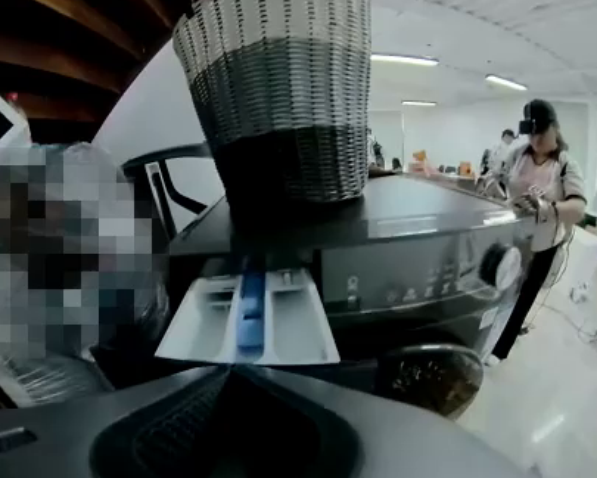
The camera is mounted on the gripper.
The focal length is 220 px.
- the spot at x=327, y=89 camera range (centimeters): 36.0
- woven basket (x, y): x=276, y=83
